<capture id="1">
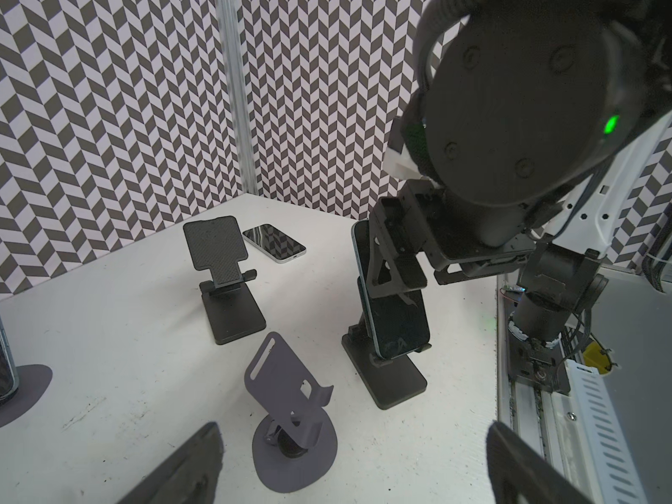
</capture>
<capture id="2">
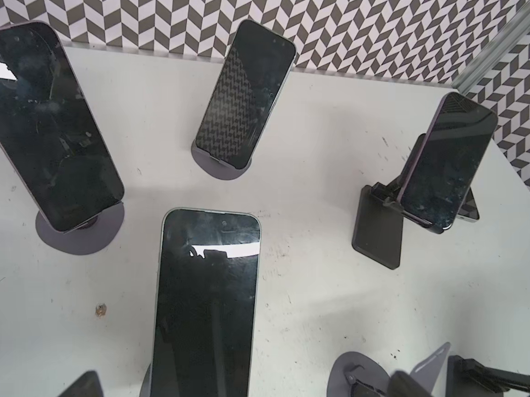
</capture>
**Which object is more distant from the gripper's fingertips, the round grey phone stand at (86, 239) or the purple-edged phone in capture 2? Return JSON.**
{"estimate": "purple-edged phone"}

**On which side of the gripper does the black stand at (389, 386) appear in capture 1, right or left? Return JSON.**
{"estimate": "right"}

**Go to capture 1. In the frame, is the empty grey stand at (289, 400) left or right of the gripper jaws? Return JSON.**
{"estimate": "left"}

